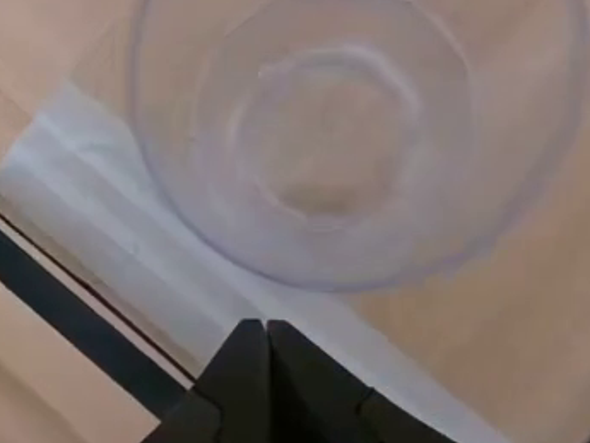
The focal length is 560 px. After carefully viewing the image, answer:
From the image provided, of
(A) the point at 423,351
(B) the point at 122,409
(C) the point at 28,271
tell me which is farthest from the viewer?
(B) the point at 122,409

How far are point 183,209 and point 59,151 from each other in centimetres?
4.6

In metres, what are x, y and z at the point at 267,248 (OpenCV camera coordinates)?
(-0.009, 0.009, 0.174)

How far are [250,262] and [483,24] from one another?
10.0 centimetres

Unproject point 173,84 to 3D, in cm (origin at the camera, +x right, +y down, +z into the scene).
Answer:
(-3.9, -4.4, 17.5)

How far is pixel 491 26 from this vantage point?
17.7 cm

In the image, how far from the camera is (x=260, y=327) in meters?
0.101

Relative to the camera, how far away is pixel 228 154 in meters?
0.175

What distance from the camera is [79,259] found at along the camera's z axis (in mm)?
174

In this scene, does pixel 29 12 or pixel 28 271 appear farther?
pixel 29 12

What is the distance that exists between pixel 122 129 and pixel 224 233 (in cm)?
4.8

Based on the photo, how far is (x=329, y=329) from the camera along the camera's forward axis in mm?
173

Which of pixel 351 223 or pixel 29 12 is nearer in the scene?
pixel 351 223

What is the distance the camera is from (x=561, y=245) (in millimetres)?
175

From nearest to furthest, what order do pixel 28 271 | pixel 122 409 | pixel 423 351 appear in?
pixel 28 271
pixel 423 351
pixel 122 409

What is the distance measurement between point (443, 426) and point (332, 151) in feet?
0.296

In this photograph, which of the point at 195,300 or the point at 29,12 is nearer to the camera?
the point at 195,300

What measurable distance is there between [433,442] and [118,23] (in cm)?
16.1

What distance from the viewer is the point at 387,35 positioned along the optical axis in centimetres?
17.6

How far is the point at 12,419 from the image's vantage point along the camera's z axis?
1.041 feet

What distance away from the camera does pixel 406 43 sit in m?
0.176

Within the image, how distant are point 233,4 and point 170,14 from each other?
0.067 ft

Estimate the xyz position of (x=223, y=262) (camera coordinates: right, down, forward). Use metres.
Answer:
(-0.023, 0.013, 0.174)
